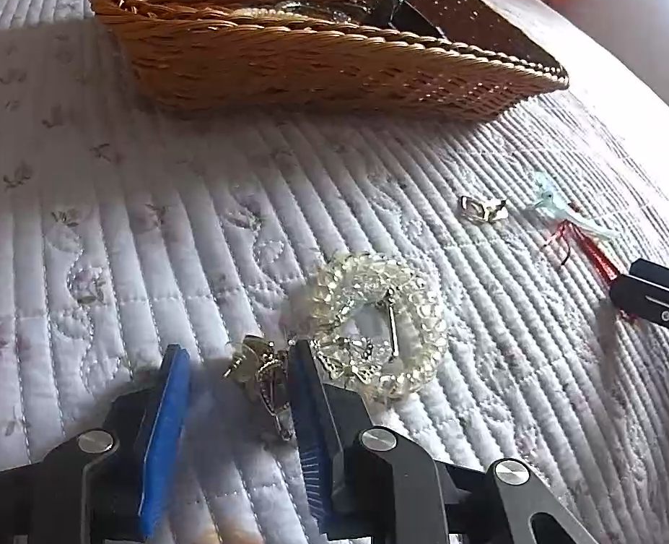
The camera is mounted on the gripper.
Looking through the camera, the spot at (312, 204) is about 18 cm away.
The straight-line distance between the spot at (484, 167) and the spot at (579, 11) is 199 cm.
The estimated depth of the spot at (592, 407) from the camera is 17 cm.
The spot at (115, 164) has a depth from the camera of 16 cm.
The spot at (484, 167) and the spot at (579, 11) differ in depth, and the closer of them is the spot at (484, 167).
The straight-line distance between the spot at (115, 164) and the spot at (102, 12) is 6 cm.
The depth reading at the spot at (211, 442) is 11 cm.
